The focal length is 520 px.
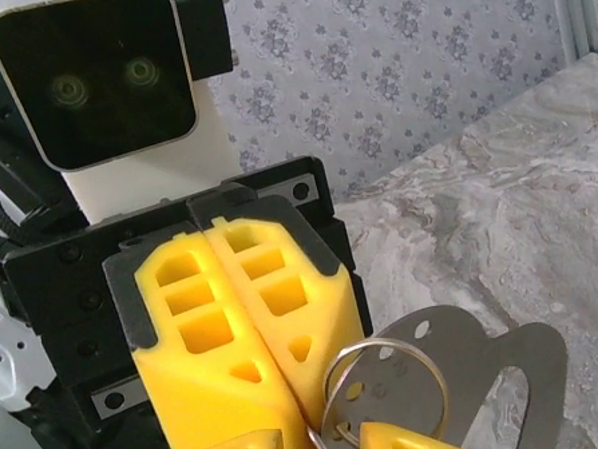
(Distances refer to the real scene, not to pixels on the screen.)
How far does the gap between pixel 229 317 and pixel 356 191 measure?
65.4 cm

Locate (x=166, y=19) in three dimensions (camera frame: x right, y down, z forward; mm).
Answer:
(-33, -52, 135)

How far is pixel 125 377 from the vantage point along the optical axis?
166 mm

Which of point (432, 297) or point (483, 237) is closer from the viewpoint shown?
point (432, 297)

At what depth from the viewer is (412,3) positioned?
72.0 cm

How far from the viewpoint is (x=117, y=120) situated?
0.469 feet

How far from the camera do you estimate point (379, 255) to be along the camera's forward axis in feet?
1.990

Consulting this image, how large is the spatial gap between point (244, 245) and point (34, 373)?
34.9 centimetres

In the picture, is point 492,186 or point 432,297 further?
point 492,186

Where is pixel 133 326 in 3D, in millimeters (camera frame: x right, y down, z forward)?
(-35, 22, 111)

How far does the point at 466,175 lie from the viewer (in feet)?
2.146

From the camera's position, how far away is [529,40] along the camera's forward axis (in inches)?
30.91

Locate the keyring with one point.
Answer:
[384,380]

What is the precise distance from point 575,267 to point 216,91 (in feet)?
1.578

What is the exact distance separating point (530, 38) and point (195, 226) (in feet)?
2.592

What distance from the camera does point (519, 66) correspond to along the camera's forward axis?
79.9 cm

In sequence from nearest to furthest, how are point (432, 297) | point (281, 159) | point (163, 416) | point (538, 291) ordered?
point (163, 416) < point (538, 291) < point (432, 297) < point (281, 159)

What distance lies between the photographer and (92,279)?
0.493 ft
